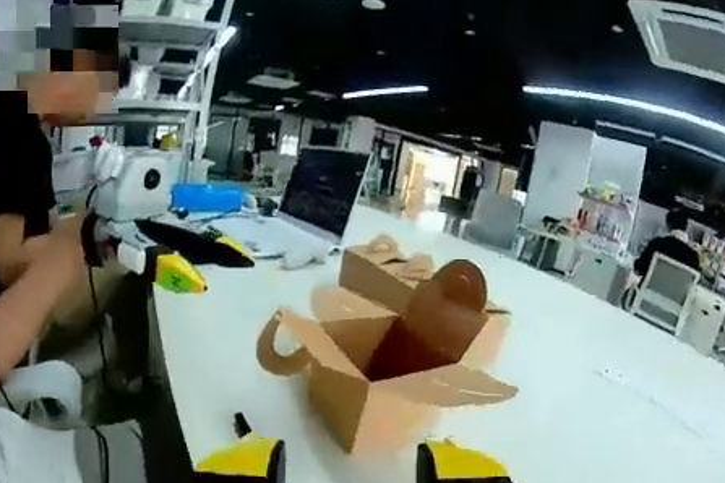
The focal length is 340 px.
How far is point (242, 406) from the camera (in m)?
0.304
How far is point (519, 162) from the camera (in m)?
4.882
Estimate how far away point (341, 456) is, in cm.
26.7
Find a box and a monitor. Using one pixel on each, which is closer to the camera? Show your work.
Box: at (375, 273), depth ≈ 52.8 cm
Monitor: at (325, 183), depth ≈ 91.8 cm
Compare the depths: 52.8 < 91.8
Answer: box
